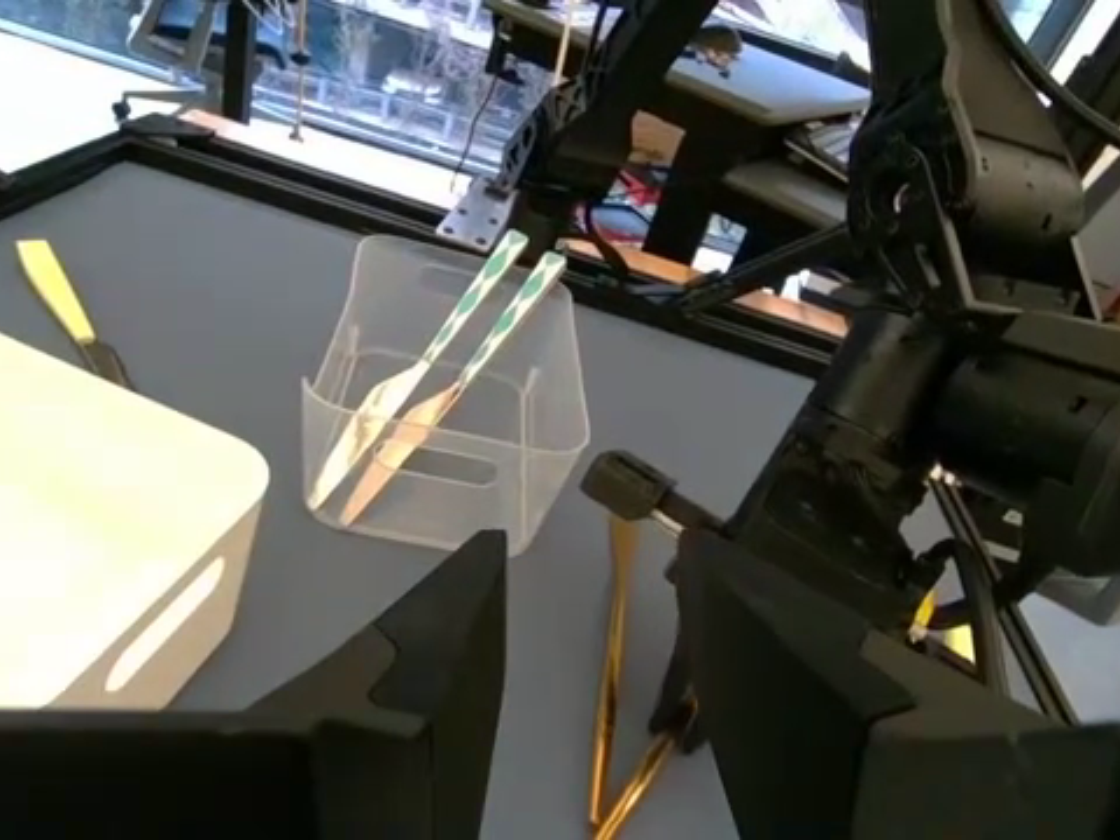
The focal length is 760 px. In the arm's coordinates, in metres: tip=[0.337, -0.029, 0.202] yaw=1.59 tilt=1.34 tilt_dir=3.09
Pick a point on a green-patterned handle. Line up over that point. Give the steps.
Green-patterned handle: at (509, 246)
Going straight down, the gripper lands: below the image
Gap right in the image ~ 0.010 m
Gap up in the image ~ 0.392 m
Image right, in the arm's axes = (cos(yaw), sin(yaw)) = (cos(1.59), sin(1.59)) = (-0.019, 1.000)
Image up, in the arm's axes = (-sin(yaw), cos(yaw)) = (-1.000, -0.019)
Move = gap right * image right + gap up * image up = 0.010 * (-0.019, 1.000) + 0.392 * (-1.000, -0.019) = (-0.392, 0.003) m
Target = tip + move = (0.337, -0.029) + (-0.392, 0.003) = (-0.055, -0.026) m
Distance to move = sqrt((-0.392)**2 + 0.003**2) = 0.392 m
Already lined up (within 0.02 m)? 0.392 >= 0.02, so no
